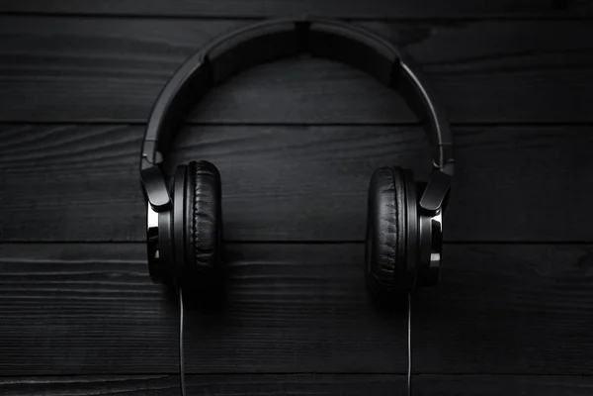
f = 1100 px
<question>If I'm looking through this camera, how far away is the headband?
[A] 692 millimeters [B] 485 millimeters</question>
<answer>A</answer>
<question>How wide is the headband, so I know how far to open the claw?
[A] 17 millimeters [B] 76 millimeters [C] 35 millimeters [D] 163 millimeters</question>
<answer>D</answer>
<question>What's the minimum gripper opening that fits around the black headphones located at x=200, y=182?
[A] 444 millimeters [B] 110 millimeters [C] 279 millimeters [D] 175 millimeters</question>
<answer>D</answer>
<question>Judging by the image, how wide do you think the headphone hinge located at x=155, y=188 is?
[A] 43 millimeters [B] 13 millimeters [C] 24 millimeters</question>
<answer>B</answer>
<question>Between the headphone hinge located at x=155, y=188 and the headband located at x=286, y=46, what's the distance?
[A] 141 millimeters [B] 269 millimeters [C] 515 millimeters</question>
<answer>A</answer>
<question>Estimate the physical length of the ear cup located at x=386, y=233 from the picture.
[A] 72 millimeters [B] 37 millimeters [C] 272 millimeters [D] 140 millimeters</question>
<answer>A</answer>
<question>For this image, determine the depth of the black headphones located at x=200, y=182.
[A] 611 millimeters [B] 291 millimeters [C] 139 millimeters</question>
<answer>A</answer>
